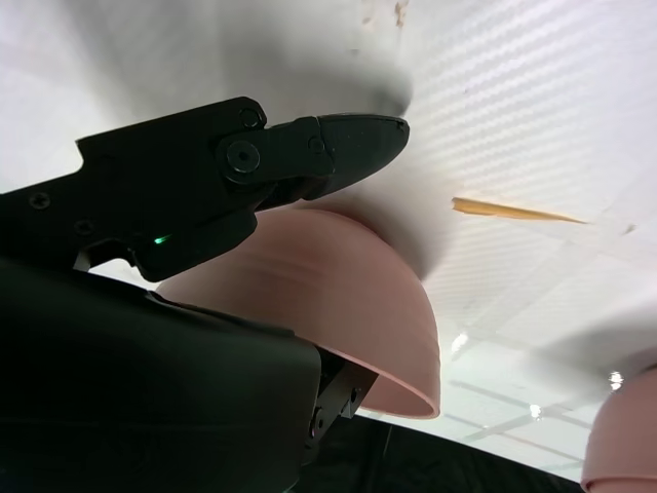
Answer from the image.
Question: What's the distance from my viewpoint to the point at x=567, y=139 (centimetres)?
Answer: approx. 11.5 cm

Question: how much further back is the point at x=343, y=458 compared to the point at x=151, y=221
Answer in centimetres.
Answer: approx. 66.5 cm

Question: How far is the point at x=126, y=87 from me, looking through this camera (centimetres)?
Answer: approx. 14.6 cm

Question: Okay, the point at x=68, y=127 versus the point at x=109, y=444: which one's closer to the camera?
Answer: the point at x=109, y=444

